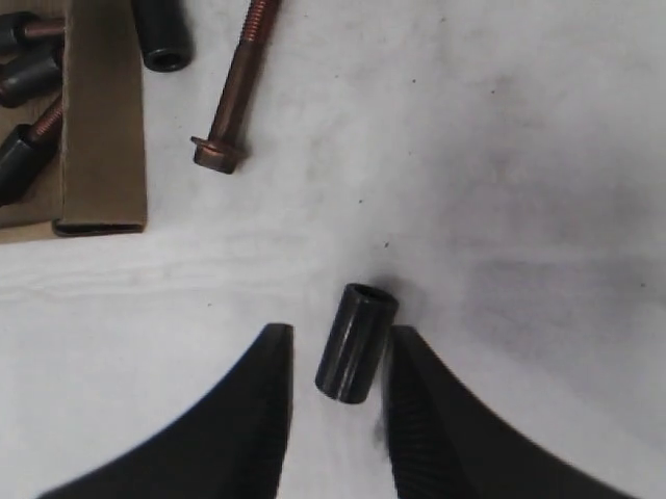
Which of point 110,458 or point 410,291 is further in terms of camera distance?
point 110,458

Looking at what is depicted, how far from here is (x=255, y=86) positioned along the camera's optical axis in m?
0.188

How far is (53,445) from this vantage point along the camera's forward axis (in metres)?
0.237

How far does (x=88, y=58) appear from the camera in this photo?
18.9 cm

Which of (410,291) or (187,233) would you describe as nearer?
(410,291)

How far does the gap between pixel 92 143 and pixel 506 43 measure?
0.475 feet

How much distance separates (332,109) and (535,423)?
115mm

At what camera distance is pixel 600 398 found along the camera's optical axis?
139mm

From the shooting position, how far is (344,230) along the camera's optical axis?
172 mm

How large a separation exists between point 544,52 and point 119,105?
15.3 centimetres

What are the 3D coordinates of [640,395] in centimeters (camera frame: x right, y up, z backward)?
(8.0, -4.4, -13.5)

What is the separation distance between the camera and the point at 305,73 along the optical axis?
0.587ft

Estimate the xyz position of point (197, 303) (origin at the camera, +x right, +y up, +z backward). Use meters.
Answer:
(-0.053, -0.029, -0.200)

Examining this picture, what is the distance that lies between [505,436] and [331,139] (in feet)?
0.393

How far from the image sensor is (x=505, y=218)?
0.150 metres

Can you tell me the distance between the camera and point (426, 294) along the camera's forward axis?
0.524 ft

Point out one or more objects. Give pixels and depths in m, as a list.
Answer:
- cardboard box [100,126]: 0.192 m
- loose bolt [237,95]: 0.179 m
- sleeve [356,341]: 0.153 m
